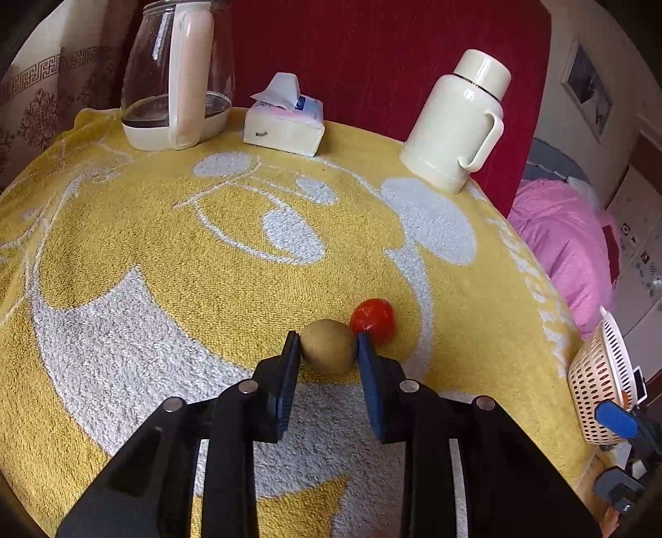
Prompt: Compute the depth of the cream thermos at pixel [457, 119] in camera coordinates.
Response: ~28.7 centimetres

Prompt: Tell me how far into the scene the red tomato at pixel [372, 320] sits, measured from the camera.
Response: ~13.5 centimetres

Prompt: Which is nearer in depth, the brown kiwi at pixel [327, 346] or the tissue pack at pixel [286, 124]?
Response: The brown kiwi

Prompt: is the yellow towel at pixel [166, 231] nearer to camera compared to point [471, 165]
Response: Yes

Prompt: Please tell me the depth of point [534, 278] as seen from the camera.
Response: ~28.8 centimetres

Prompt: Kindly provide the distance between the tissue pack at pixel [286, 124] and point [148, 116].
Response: ~16.6 centimetres

